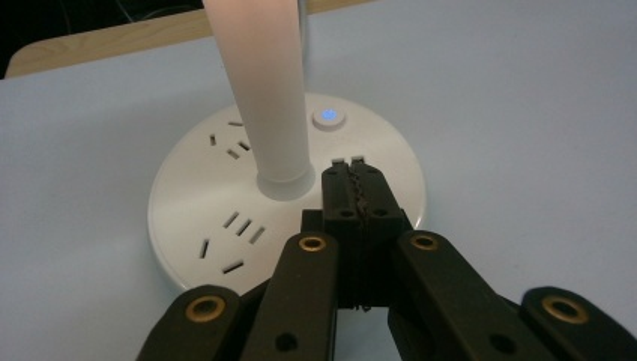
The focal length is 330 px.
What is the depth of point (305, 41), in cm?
25.6
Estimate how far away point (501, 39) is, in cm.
24.8
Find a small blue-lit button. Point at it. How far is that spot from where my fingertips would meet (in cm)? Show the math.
Where the fingertips would meet: pixel (346, 202), depth ≈ 11.4 cm
Small blue-lit button: pixel (328, 116), depth ≈ 15.5 cm
Ahead = object depth − fingertip depth = 15.5 − 11.4 = 4.1 cm
Right of the fingertips ≈ -0.5 cm
Down from the fingertips ≈ -3.8 cm
Straight-line distance = √(ahead² + right² + down²) = √(4.1² + (-0.5)² + (-3.8)²) = 5.6 cm
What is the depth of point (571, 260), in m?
0.143
